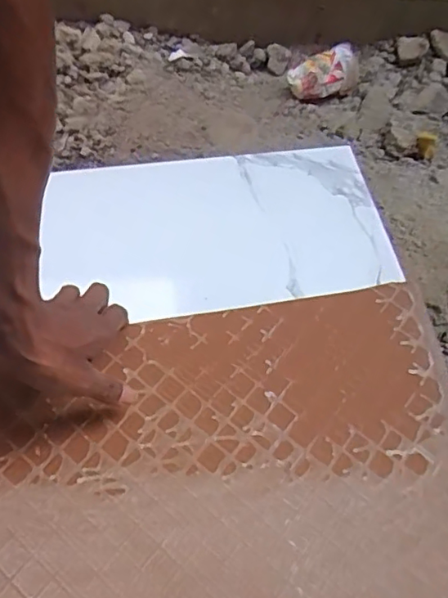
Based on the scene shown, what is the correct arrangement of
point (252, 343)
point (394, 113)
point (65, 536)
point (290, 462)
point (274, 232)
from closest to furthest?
point (65, 536)
point (290, 462)
point (252, 343)
point (274, 232)
point (394, 113)

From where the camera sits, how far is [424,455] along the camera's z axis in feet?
1.540

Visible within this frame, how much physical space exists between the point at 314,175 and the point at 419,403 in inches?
10.68

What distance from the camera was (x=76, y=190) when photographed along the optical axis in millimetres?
607

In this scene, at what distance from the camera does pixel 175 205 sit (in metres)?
0.618

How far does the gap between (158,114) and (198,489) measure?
19.95 inches

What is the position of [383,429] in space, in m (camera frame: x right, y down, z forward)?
(0.132, 0.108, 0.476)

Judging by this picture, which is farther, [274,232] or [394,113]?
[394,113]

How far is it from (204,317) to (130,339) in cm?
7.0

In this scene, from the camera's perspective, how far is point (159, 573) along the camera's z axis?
0.407 m

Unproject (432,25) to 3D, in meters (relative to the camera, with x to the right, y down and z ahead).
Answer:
(0.325, -0.428, 0.896)

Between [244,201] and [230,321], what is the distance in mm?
158

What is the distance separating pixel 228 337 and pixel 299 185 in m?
0.211

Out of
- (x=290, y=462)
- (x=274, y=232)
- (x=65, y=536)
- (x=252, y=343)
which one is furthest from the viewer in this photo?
(x=274, y=232)

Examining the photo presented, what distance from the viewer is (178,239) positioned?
62.9 cm

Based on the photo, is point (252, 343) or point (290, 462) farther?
point (252, 343)

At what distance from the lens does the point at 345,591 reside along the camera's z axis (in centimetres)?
41.2

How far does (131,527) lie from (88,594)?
0.052 meters

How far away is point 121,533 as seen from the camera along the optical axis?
0.418 meters

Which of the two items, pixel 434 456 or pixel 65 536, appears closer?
pixel 65 536

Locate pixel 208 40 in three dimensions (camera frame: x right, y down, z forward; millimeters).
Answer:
(-24, -394, 855)

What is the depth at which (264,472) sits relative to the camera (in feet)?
1.481

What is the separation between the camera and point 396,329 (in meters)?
0.526
